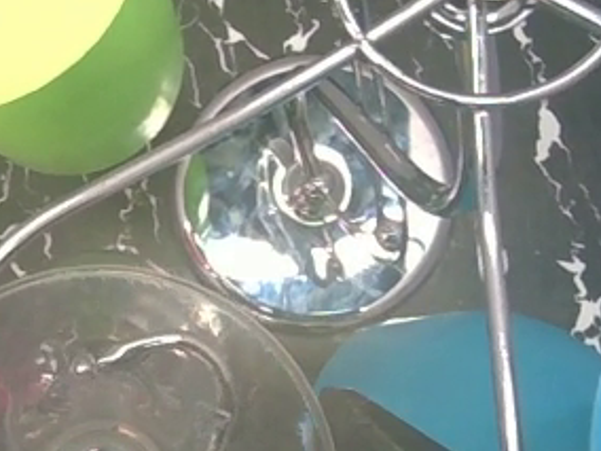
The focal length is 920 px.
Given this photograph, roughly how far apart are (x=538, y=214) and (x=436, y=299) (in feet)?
0.224

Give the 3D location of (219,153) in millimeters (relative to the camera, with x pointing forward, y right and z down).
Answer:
(480, -44, -37)

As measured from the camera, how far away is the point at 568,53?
517mm

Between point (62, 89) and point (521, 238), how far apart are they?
1.084ft

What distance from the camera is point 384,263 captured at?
48.1 centimetres

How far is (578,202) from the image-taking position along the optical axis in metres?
0.510

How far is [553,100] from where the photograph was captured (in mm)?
515

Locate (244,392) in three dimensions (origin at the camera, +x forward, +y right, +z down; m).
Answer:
(0.136, -0.009, 0.025)

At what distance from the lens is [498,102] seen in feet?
0.586

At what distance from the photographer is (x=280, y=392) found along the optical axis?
0.137 m

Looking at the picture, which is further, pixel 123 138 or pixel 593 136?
pixel 593 136

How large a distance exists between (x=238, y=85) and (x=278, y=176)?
5.2 cm

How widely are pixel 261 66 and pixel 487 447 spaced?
314 mm

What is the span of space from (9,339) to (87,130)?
0.143 m

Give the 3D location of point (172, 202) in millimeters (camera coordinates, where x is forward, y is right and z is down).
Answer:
(490, -69, -12)

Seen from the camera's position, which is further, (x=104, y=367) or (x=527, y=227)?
(x=527, y=227)

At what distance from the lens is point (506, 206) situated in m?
0.507

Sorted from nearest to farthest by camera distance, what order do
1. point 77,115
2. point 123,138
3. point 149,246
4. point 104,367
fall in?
point 104,367
point 77,115
point 123,138
point 149,246

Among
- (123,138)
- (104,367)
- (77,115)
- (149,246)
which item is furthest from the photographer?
(149,246)

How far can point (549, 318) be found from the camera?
1.649 ft

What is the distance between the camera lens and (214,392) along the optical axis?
0.135m

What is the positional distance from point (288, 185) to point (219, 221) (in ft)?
0.131
